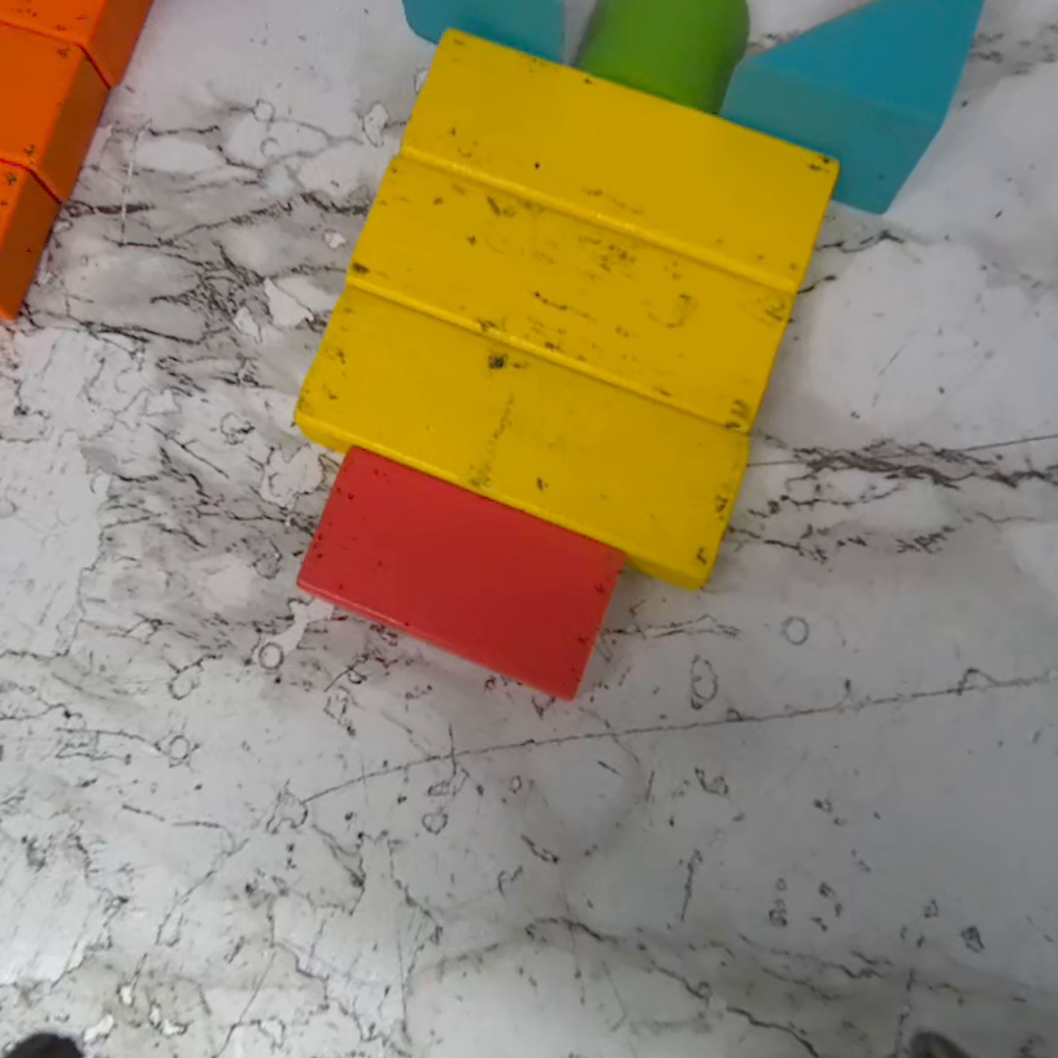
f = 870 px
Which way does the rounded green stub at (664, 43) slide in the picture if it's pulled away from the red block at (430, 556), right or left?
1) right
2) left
1

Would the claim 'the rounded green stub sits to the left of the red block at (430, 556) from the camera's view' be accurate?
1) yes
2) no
2

